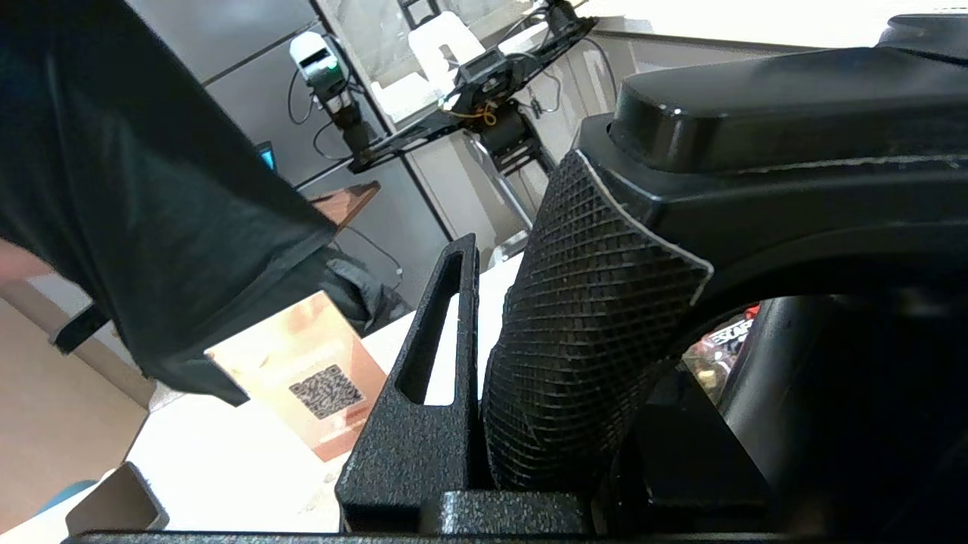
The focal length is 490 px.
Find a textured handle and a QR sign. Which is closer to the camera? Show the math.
Textured handle: pixel (603, 293), depth ≈ 5.4 cm
QR sign: pixel (327, 391), depth ≈ 41.5 cm
Comparison: 5.4 < 41.5
Answer: textured handle
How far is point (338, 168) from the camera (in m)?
1.453
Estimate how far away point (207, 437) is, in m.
0.583
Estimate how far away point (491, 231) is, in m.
1.757
